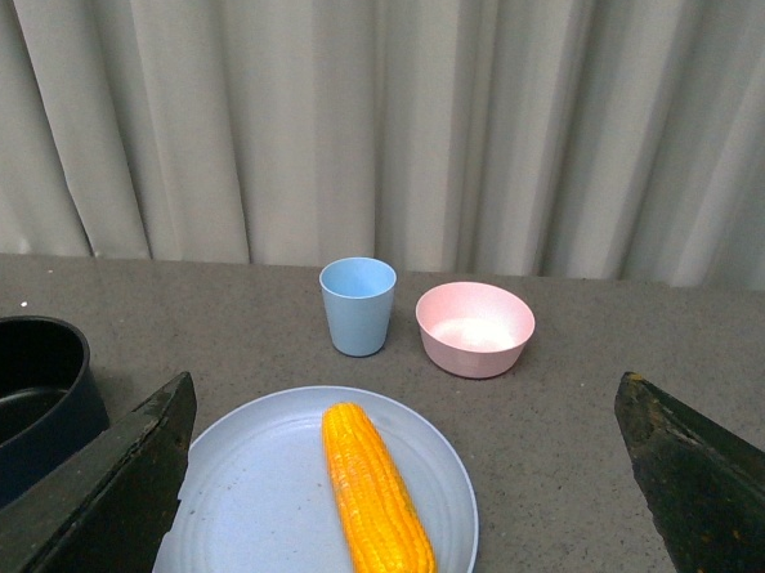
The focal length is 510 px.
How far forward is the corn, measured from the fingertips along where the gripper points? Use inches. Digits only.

5.8

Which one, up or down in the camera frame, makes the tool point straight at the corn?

down

